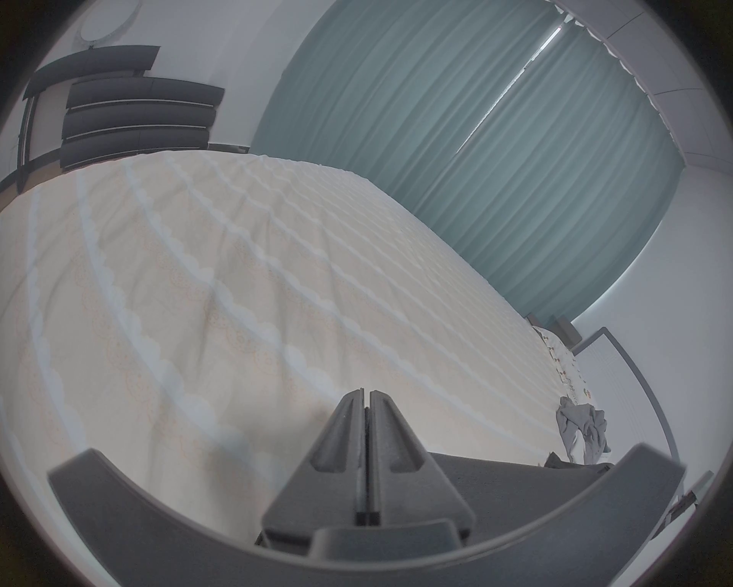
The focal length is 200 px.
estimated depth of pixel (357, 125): 119.3cm
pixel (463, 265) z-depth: 92.1cm
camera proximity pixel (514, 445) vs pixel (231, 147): pixel (514, 445)
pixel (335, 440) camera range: 5.9cm
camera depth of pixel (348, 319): 22.0cm
